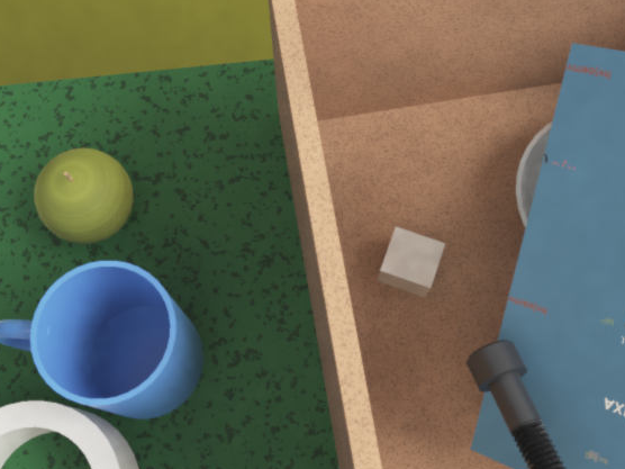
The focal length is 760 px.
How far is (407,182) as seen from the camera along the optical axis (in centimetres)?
51.0

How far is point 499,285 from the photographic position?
1.605 feet

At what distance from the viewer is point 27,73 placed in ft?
3.59

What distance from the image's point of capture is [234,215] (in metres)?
0.51

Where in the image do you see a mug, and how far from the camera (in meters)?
[111, 341], 0.477 meters

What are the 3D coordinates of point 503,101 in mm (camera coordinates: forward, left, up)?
(528, -132, 92)

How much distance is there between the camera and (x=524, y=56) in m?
0.49

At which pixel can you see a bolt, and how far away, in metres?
(521,416), 0.345 metres

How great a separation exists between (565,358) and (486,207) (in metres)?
0.16

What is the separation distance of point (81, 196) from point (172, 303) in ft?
0.36

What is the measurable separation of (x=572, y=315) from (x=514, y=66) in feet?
0.67

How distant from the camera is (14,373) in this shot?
47.5cm

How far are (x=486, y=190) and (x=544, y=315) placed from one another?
0.16m

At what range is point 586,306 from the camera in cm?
35.2

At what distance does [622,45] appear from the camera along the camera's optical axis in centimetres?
49.5

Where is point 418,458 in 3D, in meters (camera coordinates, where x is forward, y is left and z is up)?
(0.457, -0.064, -0.135)

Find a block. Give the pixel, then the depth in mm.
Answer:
(410,262), 467 mm
